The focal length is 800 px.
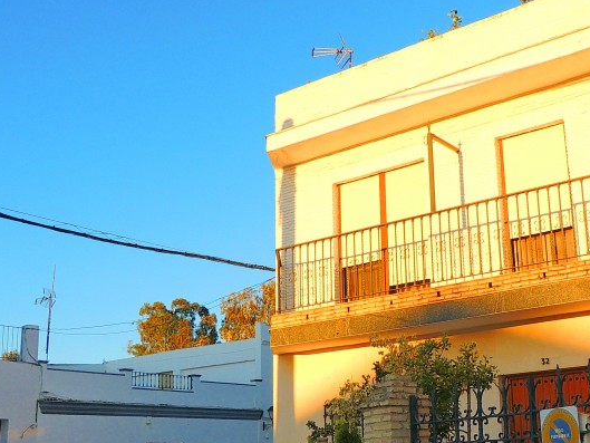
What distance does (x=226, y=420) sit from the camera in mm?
28084

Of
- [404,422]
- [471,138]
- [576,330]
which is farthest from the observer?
[471,138]

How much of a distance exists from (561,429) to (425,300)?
642 centimetres

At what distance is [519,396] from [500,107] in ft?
15.4

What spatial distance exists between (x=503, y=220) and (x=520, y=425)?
10.2ft

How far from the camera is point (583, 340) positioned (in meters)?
10.6

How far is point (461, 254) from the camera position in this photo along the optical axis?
11.3 m

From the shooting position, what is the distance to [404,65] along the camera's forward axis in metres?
14.1

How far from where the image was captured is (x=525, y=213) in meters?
12.0

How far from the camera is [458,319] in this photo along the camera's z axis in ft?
36.9

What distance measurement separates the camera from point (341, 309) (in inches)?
510

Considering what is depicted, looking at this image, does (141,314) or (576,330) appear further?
(141,314)

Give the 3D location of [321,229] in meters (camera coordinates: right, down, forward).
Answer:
(0.50, 0.15, 14.63)

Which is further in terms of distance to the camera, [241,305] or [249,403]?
[241,305]

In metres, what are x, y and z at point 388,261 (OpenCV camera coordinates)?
(1.57, 0.67, 13.31)

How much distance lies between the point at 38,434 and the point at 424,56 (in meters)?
16.1

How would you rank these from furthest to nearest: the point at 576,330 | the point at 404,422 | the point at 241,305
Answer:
the point at 241,305, the point at 576,330, the point at 404,422

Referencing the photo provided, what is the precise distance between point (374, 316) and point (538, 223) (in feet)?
9.51

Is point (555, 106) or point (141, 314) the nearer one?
point (555, 106)

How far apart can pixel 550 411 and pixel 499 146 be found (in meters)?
7.84

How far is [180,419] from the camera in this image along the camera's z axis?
26.8 meters

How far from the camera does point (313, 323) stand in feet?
43.5

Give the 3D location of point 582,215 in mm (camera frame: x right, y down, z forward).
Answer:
(4127, -91, 11087)
